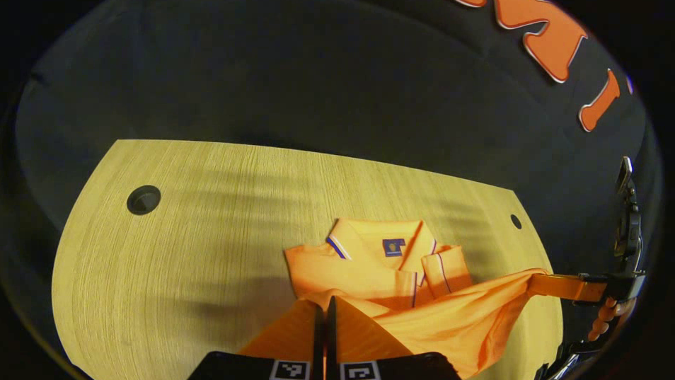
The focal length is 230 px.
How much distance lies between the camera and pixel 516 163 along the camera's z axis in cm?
49.8

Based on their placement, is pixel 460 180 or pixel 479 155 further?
pixel 460 180

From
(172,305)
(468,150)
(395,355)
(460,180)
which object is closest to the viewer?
(395,355)

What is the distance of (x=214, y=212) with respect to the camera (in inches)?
11.25

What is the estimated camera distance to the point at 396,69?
28.8 centimetres

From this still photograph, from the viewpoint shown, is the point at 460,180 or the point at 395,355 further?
the point at 460,180

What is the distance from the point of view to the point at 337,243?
301mm

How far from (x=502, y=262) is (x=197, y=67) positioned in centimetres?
70.0

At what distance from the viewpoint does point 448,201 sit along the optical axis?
46.7 cm

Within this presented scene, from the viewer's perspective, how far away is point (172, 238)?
0.770 ft

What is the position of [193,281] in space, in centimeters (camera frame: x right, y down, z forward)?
(-16.9, 12.1, 20.7)

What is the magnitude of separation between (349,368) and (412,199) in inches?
15.98

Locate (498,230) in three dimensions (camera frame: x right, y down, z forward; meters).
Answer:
(0.404, 0.105, 0.454)

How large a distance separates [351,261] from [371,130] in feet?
0.847

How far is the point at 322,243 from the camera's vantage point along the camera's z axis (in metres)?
0.307

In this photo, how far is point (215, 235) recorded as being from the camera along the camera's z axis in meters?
0.262

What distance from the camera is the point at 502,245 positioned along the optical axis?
0.418m

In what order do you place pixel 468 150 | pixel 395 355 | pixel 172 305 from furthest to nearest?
1. pixel 468 150
2. pixel 172 305
3. pixel 395 355

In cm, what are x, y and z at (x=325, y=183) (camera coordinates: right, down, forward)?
(-2.1, -1.3, 39.4)

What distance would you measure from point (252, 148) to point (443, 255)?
1.319 feet

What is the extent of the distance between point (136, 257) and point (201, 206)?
0.132 metres

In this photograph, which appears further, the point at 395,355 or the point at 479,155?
the point at 479,155

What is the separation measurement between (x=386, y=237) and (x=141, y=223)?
1.223 ft
